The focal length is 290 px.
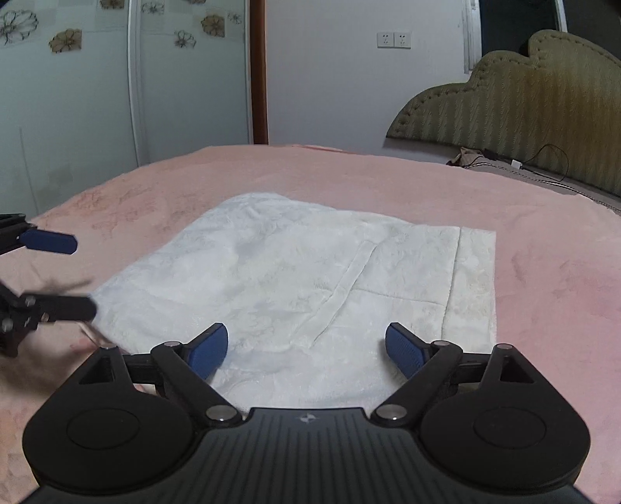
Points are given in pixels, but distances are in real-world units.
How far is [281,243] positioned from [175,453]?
20.0cm

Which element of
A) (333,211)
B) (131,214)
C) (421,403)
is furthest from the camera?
(131,214)

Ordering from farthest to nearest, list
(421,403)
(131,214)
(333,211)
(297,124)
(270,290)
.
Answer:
(297,124), (131,214), (333,211), (270,290), (421,403)

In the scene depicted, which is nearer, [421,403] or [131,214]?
[421,403]

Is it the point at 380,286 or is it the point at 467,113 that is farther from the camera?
the point at 467,113

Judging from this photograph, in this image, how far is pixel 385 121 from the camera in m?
1.29

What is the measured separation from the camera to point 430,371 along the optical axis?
2.97 inches

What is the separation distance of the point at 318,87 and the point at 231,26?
1.966ft

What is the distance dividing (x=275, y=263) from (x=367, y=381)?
0.12 metres

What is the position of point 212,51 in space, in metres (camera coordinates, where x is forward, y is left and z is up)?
(1.071, 0.470, 1.016)

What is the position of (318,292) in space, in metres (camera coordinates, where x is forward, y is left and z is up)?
(0.193, -0.006, -0.020)

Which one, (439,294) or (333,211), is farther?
(333,211)

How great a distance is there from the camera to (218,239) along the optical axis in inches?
9.84

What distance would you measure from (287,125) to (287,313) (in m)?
1.57

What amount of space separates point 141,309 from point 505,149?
1.45 m

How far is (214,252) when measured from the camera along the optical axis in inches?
9.15

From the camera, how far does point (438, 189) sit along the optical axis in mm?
469

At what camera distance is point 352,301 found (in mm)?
183

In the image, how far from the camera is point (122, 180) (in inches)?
20.18

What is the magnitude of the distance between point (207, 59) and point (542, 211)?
1421 mm

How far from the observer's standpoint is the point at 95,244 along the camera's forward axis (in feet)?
0.99

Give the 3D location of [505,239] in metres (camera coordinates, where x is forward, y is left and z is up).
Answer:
(0.307, -0.247, 0.029)

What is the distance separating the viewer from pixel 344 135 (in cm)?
141.8
